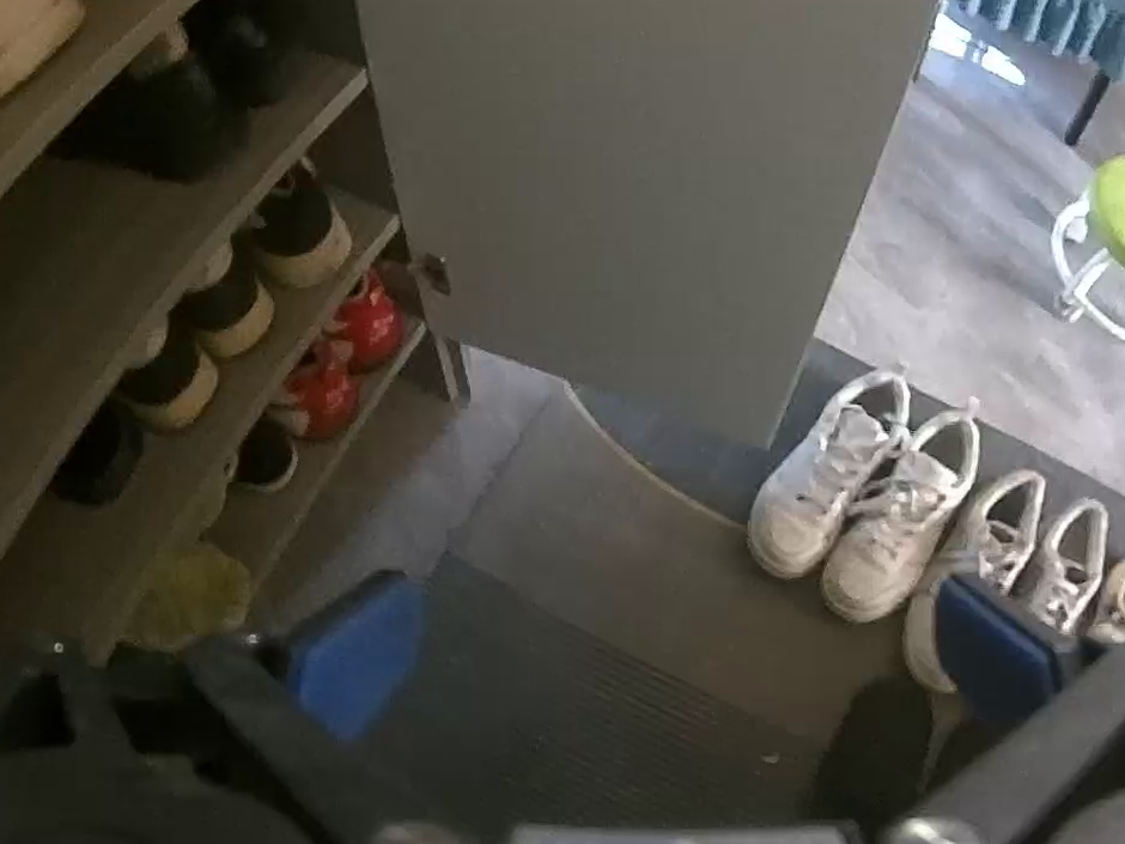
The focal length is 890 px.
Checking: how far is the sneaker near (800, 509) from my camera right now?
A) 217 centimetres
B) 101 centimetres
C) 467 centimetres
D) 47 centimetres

B

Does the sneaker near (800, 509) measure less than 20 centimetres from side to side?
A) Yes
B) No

A

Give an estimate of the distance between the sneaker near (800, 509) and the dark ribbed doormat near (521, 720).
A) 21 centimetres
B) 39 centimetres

B

